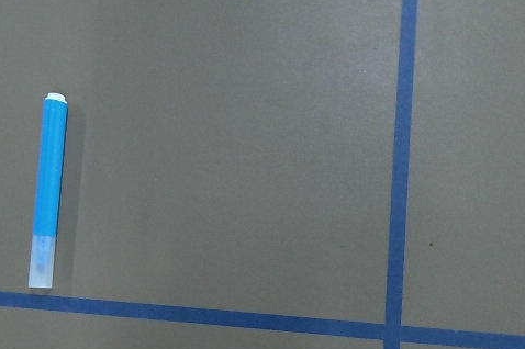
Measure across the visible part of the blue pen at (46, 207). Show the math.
Physical size ≈ 13.2 cm
Opposite edges: (40, 286), (56, 94)
Size in the image = √((56 - 40)² + (286 - 94)²) = 193 px
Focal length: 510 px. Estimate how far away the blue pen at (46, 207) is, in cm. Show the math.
Distance = focal length × physical size / size in the image = 510 × 13.2 / 193 = 34.9 cm
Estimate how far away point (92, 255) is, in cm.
34.5
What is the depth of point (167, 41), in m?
0.355
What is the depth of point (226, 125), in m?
0.344
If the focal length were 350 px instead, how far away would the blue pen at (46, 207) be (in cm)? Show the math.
Distance = focal length × physical size / size in the image = 350 × 13.2 / 193 = 23.9 cm
